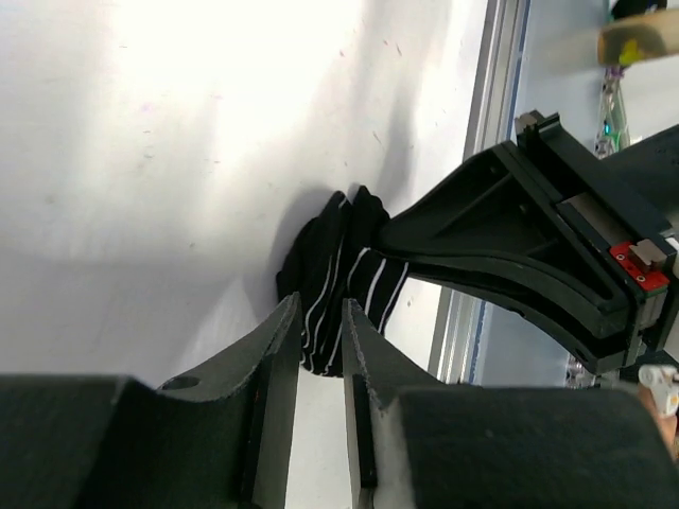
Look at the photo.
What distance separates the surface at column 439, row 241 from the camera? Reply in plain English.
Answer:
It's 19.8 cm away.
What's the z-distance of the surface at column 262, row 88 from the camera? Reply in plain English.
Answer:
Depth: 17.6 cm.
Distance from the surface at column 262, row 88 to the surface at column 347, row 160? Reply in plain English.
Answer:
The distance is about 6.3 cm.
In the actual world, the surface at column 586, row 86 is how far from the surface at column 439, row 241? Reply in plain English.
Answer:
That's roughly 63.1 cm.
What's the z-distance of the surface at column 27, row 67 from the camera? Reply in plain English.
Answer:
It's roughly 11.4 cm from the lens.
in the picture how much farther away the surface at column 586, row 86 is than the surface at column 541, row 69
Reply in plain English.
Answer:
The surface at column 586, row 86 is 18.7 cm farther back.
